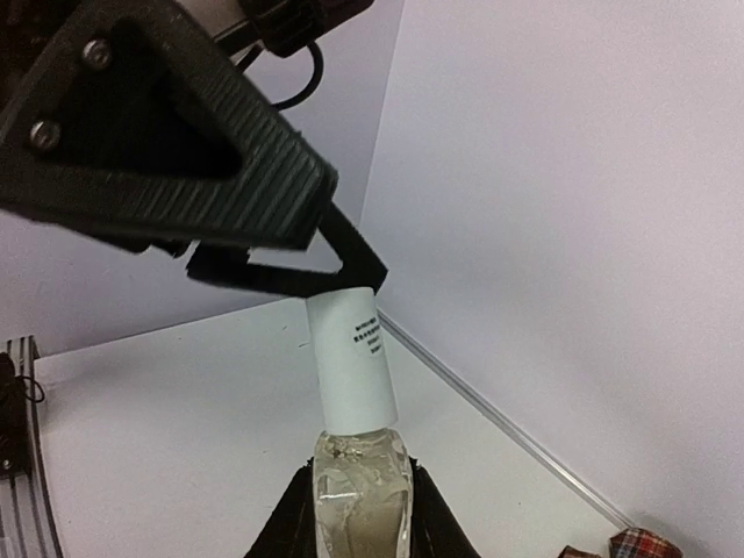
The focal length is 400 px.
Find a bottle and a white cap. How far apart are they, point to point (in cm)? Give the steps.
Bottle: at (363, 477), depth: about 7.3 cm
White cap: at (357, 394), depth: about 8.2 cm
Offset across the image: about 1.5 cm
Depth offset = 8.2 - 7.3 = 0.9 cm
Distance = sqrt(offset across the image^2 + depth offset^2) = sqrt(1.5^2 + 0.9^2) = 1.7 cm
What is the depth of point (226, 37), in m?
0.124
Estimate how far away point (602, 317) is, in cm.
53.4
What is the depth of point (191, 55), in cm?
6.3
